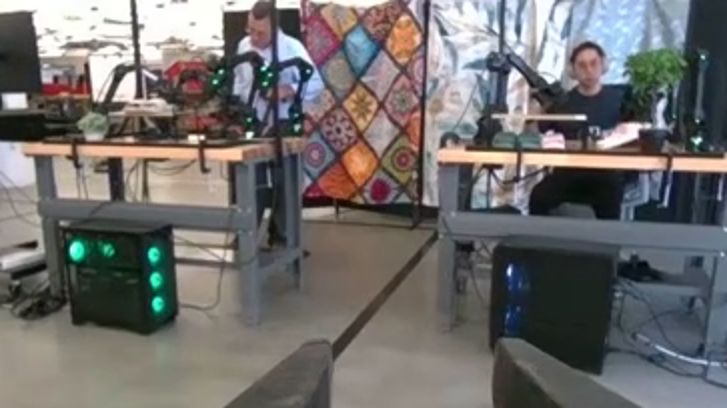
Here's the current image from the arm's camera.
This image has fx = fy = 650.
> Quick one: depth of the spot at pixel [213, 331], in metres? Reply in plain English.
Roughly 3.06 m.
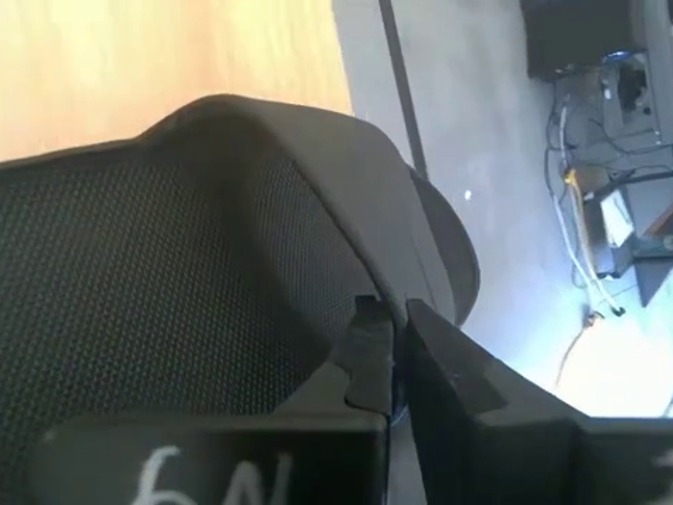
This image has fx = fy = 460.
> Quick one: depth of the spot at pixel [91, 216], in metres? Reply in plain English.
Roughly 0.13 m.
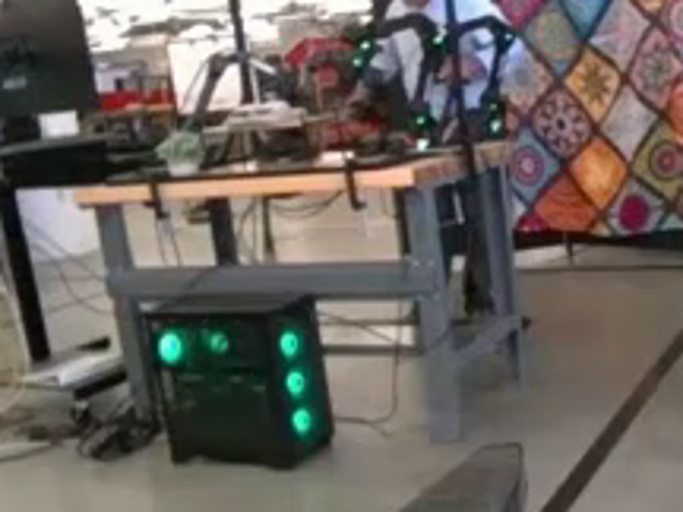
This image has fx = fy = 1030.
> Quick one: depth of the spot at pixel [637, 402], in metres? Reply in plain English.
Roughly 3.19 m.
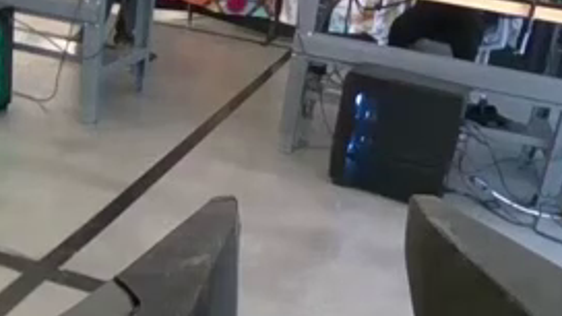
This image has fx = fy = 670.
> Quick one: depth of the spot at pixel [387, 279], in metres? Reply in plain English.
Roughly 2.18 m.
